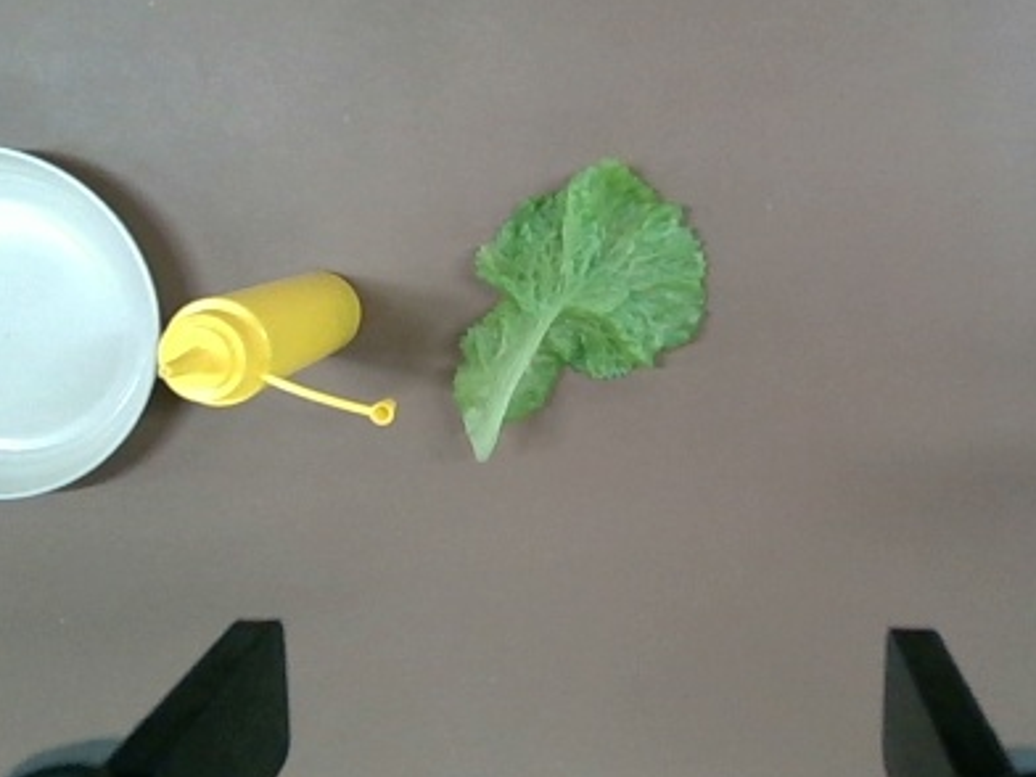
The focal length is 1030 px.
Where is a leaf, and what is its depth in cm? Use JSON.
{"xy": [598, 268], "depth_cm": 55.8}
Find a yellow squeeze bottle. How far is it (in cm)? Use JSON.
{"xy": [228, 347], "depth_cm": 43.1}
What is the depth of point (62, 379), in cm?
57.9
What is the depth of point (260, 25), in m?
0.562
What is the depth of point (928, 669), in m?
0.132
